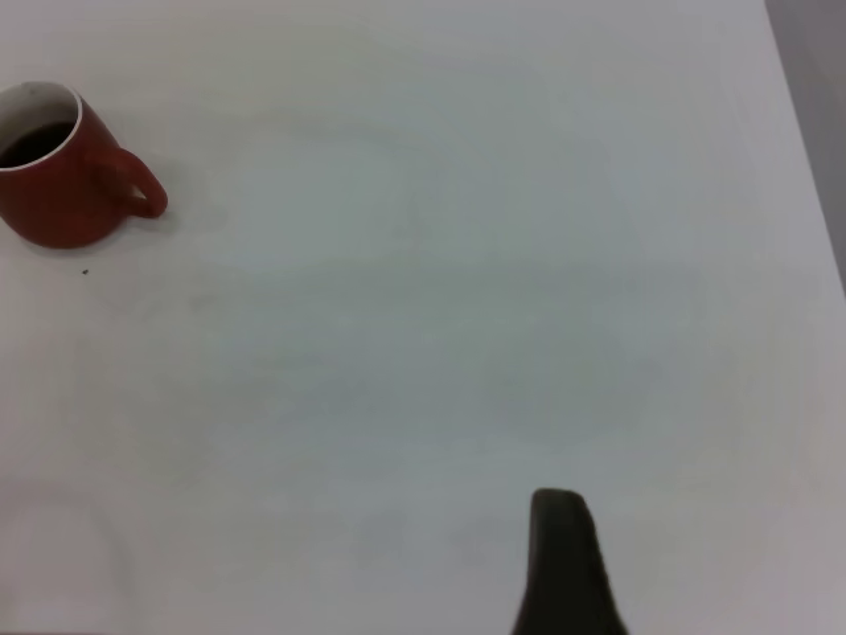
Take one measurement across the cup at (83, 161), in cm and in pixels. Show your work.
Physical span ~ 10.3 cm
Opposite edges: (83, 101), (83, 245)
Span in the image = 245 - 101 = 144 px
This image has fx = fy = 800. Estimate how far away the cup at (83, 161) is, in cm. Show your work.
Distance = focal length * physical span / span in the image = 800 * 10.3 / 144 = 57.2 cm
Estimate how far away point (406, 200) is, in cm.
59.3
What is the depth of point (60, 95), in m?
0.54
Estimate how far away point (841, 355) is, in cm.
52.2
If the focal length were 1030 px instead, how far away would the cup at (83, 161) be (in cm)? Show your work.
Distance = focal length * physical span / span in the image = 1030 * 10.3 / 144 = 73.7 cm
